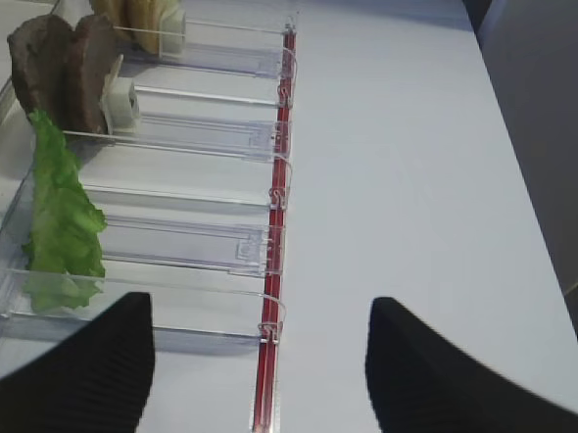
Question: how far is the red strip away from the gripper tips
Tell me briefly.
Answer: About 16.8 cm from the red strip.

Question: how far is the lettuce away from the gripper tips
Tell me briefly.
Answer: About 18.1 cm from the lettuce.

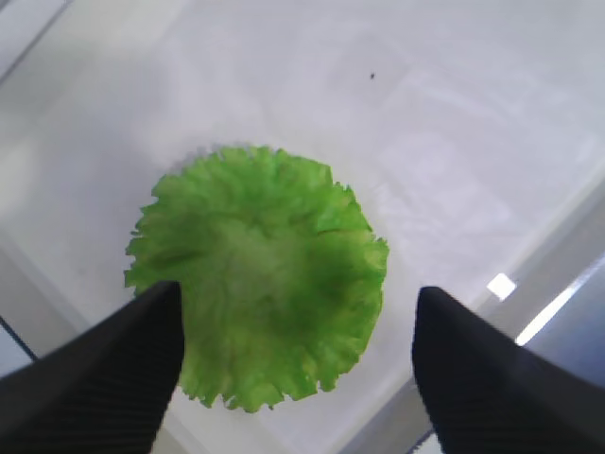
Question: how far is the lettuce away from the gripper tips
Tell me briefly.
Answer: About 8.0 cm from the lettuce.

